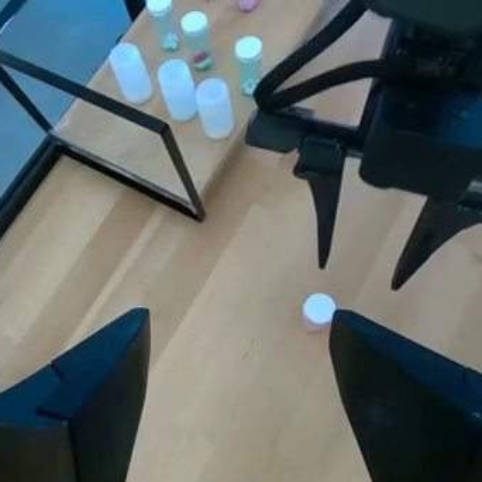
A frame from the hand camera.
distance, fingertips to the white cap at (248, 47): 40.4 centimetres
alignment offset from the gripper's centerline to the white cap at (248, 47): right by 3.7 centimetres; up by 9.7 centimetres
